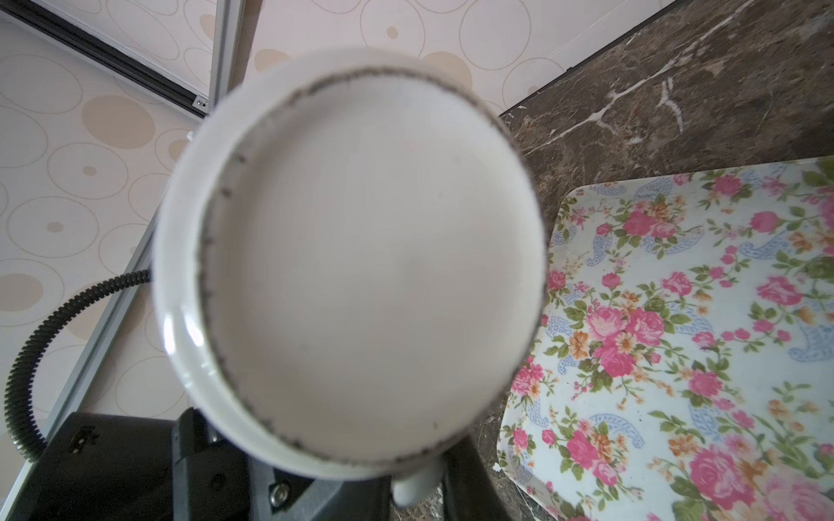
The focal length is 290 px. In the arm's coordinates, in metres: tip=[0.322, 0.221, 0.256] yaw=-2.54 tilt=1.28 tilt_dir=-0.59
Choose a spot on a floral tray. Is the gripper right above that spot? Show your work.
Floral tray: pixel (670, 413)
Spot straight below the gripper: (663, 455)
Error right in the image ≈ 0.016 m
Error up in the image ≈ 0.024 m
Image right, in the arm's axes = (cos(yaw), sin(yaw)) = (cos(-2.54), sin(-2.54)) = (-0.824, -0.566)
Image up, in the arm's axes = (-sin(yaw), cos(yaw)) = (0.566, -0.824)
Move = error right × image right + error up × image up = 0.016 × (-0.824, -0.566) + 0.024 × (0.566, -0.824) = (0.000, -0.029) m
Goal = tip + move = (0.322, 0.221) + (0.000, -0.029) = (0.322, 0.192) m
Distance to move = √(0.000² + (-0.029)²) = 0.029 m
Lined up (within 0.02 m)? 0.029 ≥ 0.02, so no
